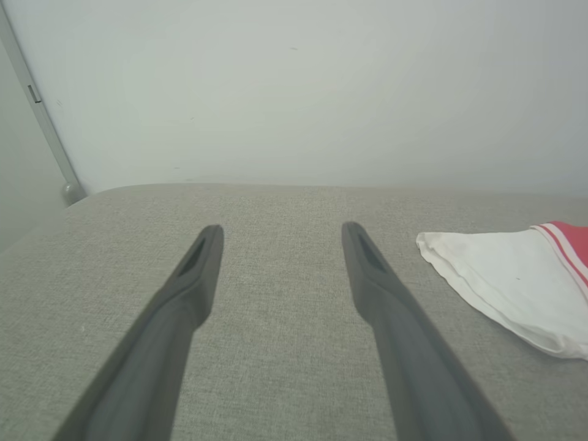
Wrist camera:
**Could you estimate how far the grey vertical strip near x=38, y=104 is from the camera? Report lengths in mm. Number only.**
604

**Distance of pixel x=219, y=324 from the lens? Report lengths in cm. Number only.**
21.7

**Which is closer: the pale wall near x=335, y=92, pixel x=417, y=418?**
pixel x=417, y=418

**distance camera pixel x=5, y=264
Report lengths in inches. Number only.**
11.7

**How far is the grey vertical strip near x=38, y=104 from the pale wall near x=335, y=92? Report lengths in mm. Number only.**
620

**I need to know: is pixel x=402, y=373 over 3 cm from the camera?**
yes

